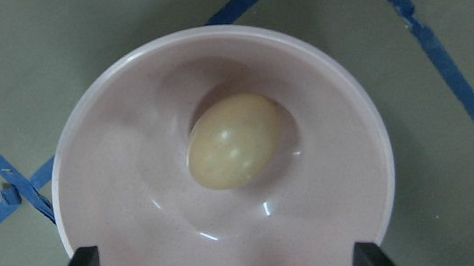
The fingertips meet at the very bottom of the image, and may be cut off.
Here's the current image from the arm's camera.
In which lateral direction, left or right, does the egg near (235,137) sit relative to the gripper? right
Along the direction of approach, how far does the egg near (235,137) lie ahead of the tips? around 53 mm
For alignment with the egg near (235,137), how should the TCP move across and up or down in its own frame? 10 mm to the right, 37 mm up
